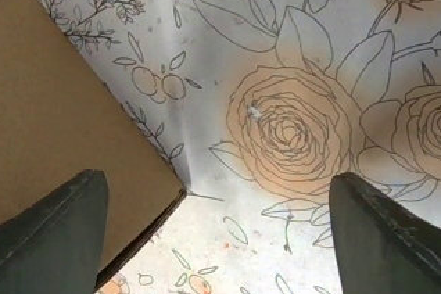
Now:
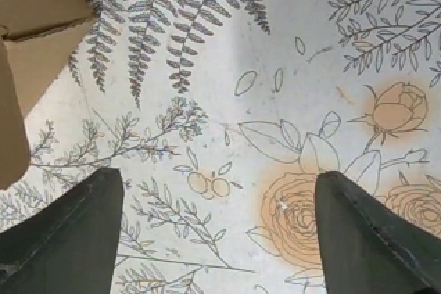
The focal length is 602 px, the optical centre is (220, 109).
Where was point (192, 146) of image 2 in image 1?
[133, 30]
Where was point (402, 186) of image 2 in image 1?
[426, 86]
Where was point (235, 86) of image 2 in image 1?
out of view
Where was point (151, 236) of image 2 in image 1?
hidden
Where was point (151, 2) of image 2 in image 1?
out of view
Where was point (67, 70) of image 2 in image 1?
out of view
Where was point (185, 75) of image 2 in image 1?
out of view
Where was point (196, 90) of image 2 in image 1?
out of view
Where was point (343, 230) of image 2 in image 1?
on the gripper
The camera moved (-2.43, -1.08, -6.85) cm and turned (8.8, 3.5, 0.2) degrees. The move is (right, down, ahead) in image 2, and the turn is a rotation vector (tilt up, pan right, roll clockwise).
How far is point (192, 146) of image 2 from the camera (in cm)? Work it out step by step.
Same point in image 1: (133, 30)
Lens distortion: small
With the camera's turn undone = (133, 30) rotated by (-8.8, -3.5, -0.2) degrees = (96, 123)
Disparity in x = 96 - 192 = -96 px
Pixels from centre = 96 - 220 = -124 px
Depth = (focal length * move right - pixels from centre * move ahead) / disparity = (602 * (-2.43) - (-124) * (-6.85)) / (-96) = (-1462.86 - 849.4) / (-96) = -2312.26 / (-96) = 24.1 cm
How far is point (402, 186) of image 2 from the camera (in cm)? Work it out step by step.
Same point in image 1: (426, 86)
Lens distortion: small
With the camera's turn undone = (426, 86) rotated by (-8.8, -3.5, -0.2) degrees = (387, 178)
Disparity in x = 387 - 402 = -15 px
Pixels from centre = 387 - 220 = 167 px
Depth = (focal length * move right - pixels from centre * move ahead) / disparity = (602 * (-2.43) - 167 * (-6.85)) / (-15) = (-1462.86 - (-1143.95)) / (-15) = -318.91 / (-15) = 21.3 cm
